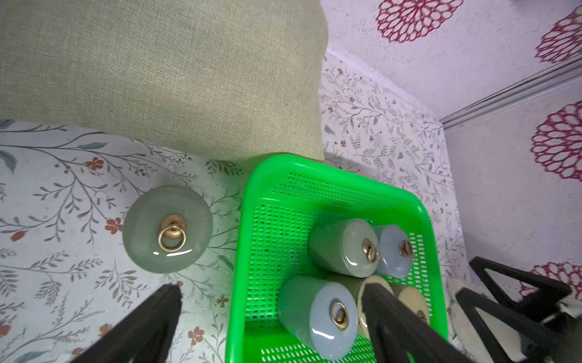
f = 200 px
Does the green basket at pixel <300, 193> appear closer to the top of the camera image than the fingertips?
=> yes
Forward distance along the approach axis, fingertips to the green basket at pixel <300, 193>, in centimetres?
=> 22.2 cm
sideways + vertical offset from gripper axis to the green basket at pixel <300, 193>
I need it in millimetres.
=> 34 mm to the right and 79 mm down
